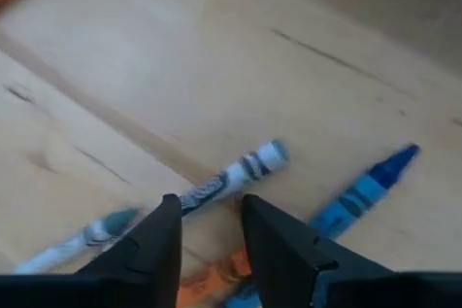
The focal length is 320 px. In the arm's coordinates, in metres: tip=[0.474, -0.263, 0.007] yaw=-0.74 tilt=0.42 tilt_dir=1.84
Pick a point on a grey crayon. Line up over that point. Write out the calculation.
Grey crayon: pixel (235, 178)
Going straight down, the gripper lands at: (220, 205)
Gap right in the picture ≈ 0.005 m
Gap up in the picture ≈ 0.010 m
Picture right, in the arm's axes = (cos(yaw), sin(yaw)) = (cos(-0.74), sin(-0.74)) = (0.738, -0.674)
Picture up, in the arm's axes = (-sin(yaw), cos(yaw)) = (0.674, 0.738)
Move = gap right × picture right + gap up × picture up = 0.005 × (0.738, -0.674) + 0.010 × (0.674, 0.738) = (0.010, 0.004) m
Target = tip + move = (0.474, -0.263) + (0.010, 0.004) = (0.484, -0.259) m
Length of the move = √(0.010² + 0.004²) = 0.011 m
Lined up to begin with (within 0.02 m)? 0.011 < 0.02, so yes
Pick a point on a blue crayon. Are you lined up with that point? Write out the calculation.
Blue crayon: pixel (366, 188)
Going straight down, the gripper lands at: (220, 205)
Gap right in the picture ≈ 0.045 m
Gap up in the picture ≈ 0.010 m
Picture right, in the arm's axes = (cos(yaw), sin(yaw)) = (cos(-0.74), sin(-0.74)) = (0.738, -0.674)
Picture up, in the arm's axes = (-sin(yaw), cos(yaw)) = (0.674, 0.738)
Move = gap right × picture right + gap up × picture up = 0.045 × (0.738, -0.674) + 0.010 × (0.674, 0.738) = (0.040, -0.023) m
Target = tip + move = (0.474, -0.263) + (0.040, -0.023) = (0.514, -0.286) m
Length of the move = √(0.040² + (-0.023)²) = 0.046 m
Lined up (within 0.02 m)? 0.046 ≥ 0.02, so no
